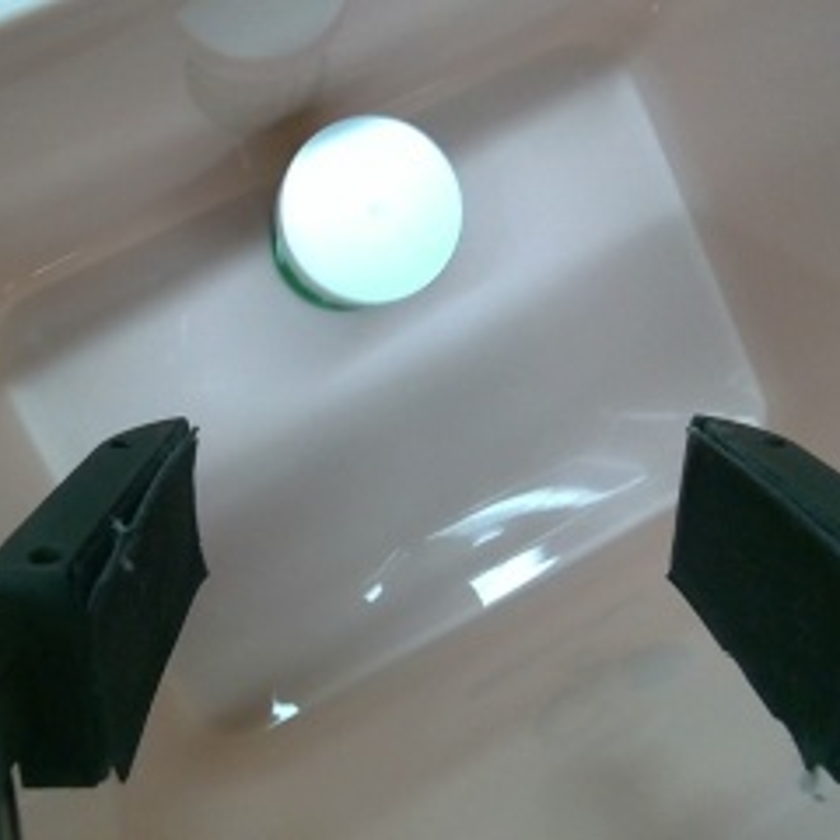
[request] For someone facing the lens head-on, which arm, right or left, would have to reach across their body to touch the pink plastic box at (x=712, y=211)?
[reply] right
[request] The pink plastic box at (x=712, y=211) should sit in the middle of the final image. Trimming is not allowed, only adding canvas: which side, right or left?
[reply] right
